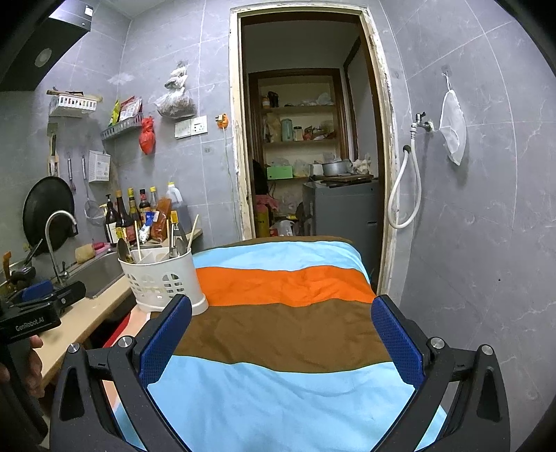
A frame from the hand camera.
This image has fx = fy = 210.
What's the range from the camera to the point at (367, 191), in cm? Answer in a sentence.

The estimated depth of the point at (367, 191) from the camera is 129.8 centimeters.

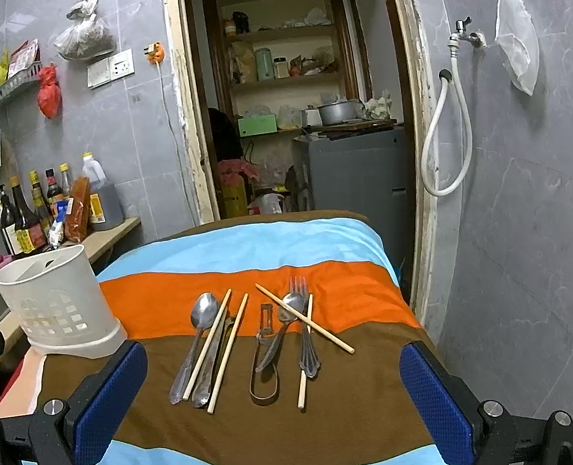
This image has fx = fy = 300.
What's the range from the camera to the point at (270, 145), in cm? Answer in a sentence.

The estimated depth of the point at (270, 145) from the camera is 206.5 centimeters.

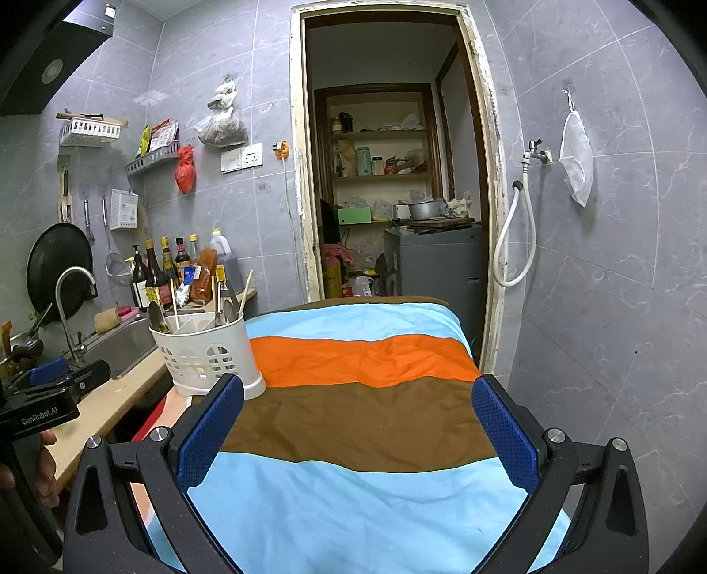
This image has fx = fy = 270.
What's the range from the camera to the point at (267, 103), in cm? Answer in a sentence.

The estimated depth of the point at (267, 103) from the camera is 78.4 centimeters.

